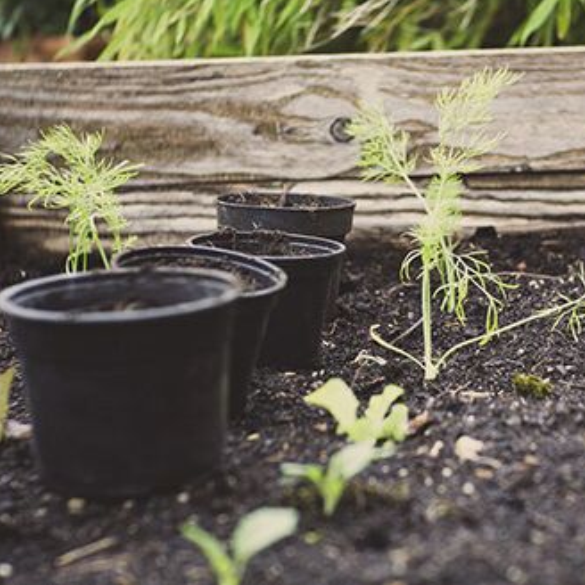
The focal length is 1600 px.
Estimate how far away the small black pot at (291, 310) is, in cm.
96.3
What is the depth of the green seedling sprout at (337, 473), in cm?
73.7
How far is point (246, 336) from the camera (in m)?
0.870
